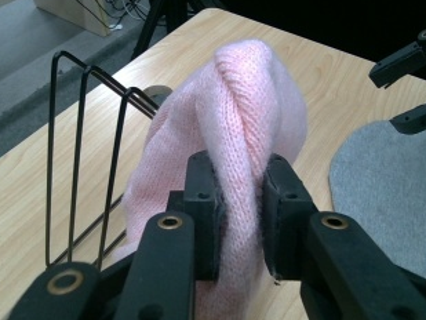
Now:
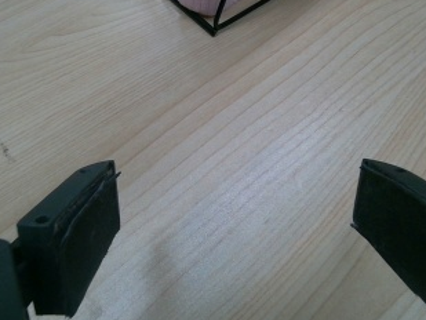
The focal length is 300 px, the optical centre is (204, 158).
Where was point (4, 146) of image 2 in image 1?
out of view
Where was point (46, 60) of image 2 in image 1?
out of view
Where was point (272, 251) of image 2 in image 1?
out of view
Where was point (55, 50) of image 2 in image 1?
out of view
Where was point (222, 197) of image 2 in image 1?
out of view
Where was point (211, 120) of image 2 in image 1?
out of view
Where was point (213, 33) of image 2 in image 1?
out of view
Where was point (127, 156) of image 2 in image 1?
out of view
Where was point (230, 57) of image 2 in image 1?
out of view
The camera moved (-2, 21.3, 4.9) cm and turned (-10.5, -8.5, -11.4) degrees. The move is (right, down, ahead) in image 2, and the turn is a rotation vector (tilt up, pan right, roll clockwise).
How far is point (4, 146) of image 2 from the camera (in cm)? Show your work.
In image 1: out of view, so can't triangulate
Depth ≈ 16.7 cm
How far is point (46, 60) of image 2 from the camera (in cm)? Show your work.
In image 1: out of view, so can't triangulate
Depth ≈ 19.4 cm
